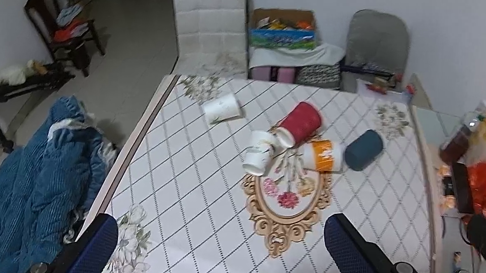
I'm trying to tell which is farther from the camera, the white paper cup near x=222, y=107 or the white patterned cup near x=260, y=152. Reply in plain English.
In terms of distance to the camera, between the white paper cup near x=222, y=107 and the white patterned cup near x=260, y=152 the larger belongs to the white paper cup.

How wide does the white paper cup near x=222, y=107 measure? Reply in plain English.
The white paper cup near x=222, y=107 is roughly 0.069 m across.

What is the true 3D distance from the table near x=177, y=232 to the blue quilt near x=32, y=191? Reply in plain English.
The straight-line distance between the table and the blue quilt is 0.884 m.

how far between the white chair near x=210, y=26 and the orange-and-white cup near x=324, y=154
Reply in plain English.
The actual distance between the white chair and the orange-and-white cup near x=324, y=154 is close to 1.053 m.

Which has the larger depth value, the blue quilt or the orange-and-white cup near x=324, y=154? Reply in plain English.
Of the blue quilt and the orange-and-white cup near x=324, y=154, the one with the larger depth is the blue quilt.

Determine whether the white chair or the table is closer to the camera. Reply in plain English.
For the white chair versus the table, closer to the camera is the table.

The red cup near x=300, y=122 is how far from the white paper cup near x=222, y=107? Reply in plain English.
The estimated distance from the red cup near x=300, y=122 to the white paper cup near x=222, y=107 is 0.212 m.

